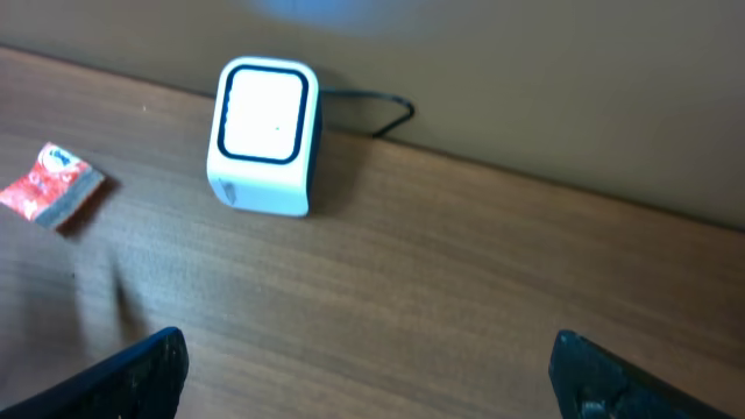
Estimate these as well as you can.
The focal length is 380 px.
**Find the left/right offset of the red packet relative to the tips of the gripper.**
left 0.294 metres

**How far forward until the jaws are level with the red packet?**
approximately 0.244 metres

